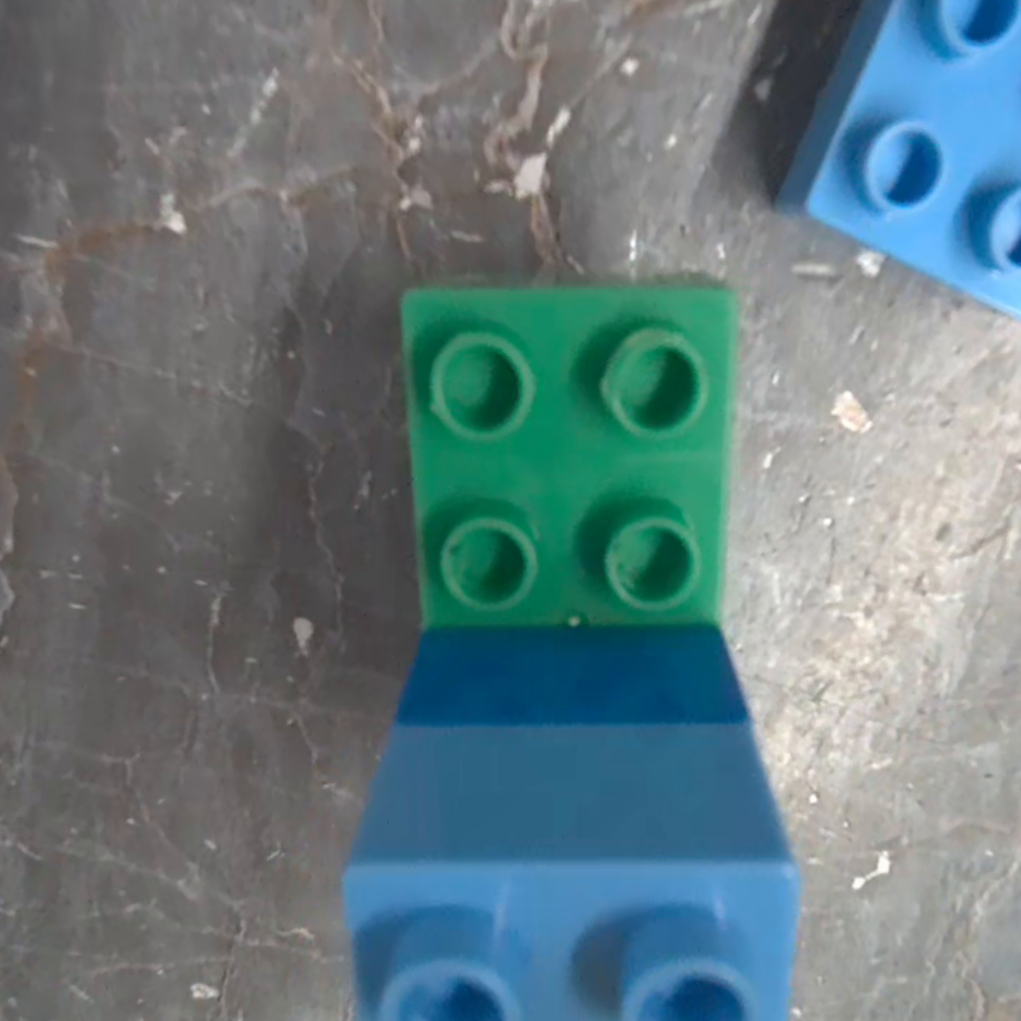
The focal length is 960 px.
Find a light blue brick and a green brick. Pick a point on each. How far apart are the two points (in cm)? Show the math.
Light blue brick: at (568, 873), depth ~ 6.6 cm
Green brick: at (568, 386), depth ~ 9.1 cm
Offset across the image ~ 3.7 cm
Depth offset = 9.1 - 6.6 = 2.5 cm
Total distance = sqrt(offset across the image**2 + depth offset**2) = sqrt(3.7**2 + 2.5**2) = 4.5 cm
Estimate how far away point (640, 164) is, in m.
0.127
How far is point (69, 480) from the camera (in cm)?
14.1
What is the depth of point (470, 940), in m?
0.065
